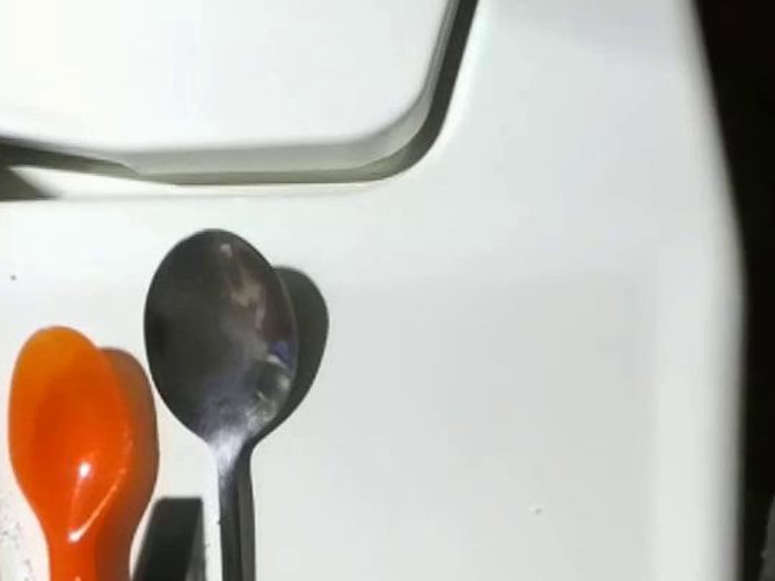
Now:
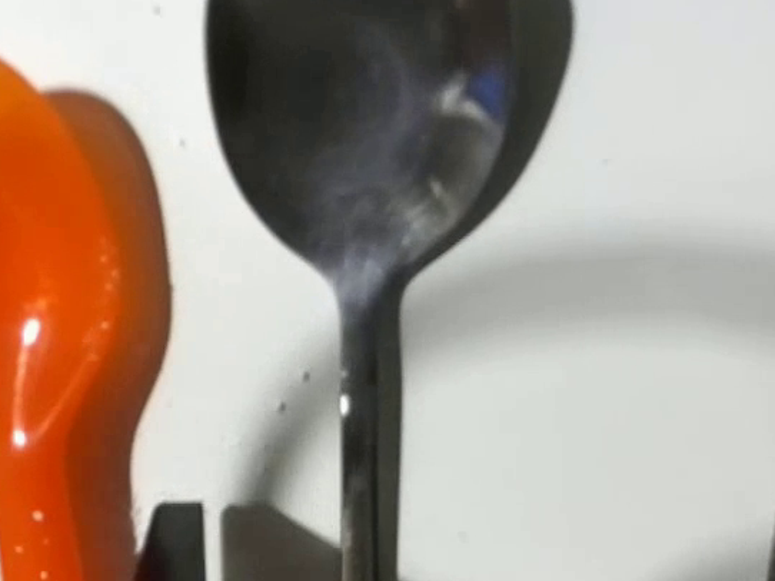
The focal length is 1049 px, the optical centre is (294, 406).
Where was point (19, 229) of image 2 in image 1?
[79, 418]
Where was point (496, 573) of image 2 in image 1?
out of view
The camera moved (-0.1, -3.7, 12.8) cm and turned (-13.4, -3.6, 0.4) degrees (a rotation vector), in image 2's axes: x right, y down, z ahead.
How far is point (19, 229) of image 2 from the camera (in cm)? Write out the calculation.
In image 1: (79, 418)
Lens distortion: small
Without the rotation = (79, 418) rotated by (13.4, 3.6, -0.4) degrees = (142, 171)
Disparity in x = 142 - 19 = 123 px
Pixels from centre = 142 - 294 = -152 px
Depth = (focal length * move right - pixels from centre * move ahead) / disparity = (1049 * (-0.1) - (-152) * 12.8) / 123 = (-104.9 - (-1945.6)) / 123 = 1840.7 / 123 = 15.0 cm
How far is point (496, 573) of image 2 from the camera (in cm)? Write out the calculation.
In image 1: out of view, so can't triangulate
Depth: about 16.9 cm
